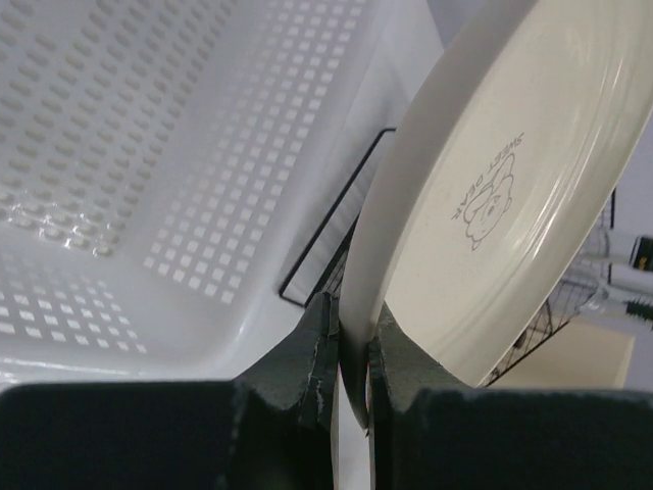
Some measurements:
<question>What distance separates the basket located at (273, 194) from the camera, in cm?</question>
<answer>40.2</answer>
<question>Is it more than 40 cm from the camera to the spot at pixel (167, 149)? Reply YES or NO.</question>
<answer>NO.</answer>
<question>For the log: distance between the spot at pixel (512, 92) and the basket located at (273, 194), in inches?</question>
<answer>11.1</answer>
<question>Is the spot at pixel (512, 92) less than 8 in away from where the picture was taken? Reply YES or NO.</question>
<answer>YES.</answer>
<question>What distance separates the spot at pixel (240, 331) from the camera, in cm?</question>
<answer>40.5</answer>
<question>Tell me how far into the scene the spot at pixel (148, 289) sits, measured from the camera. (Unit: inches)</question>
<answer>13.0</answer>
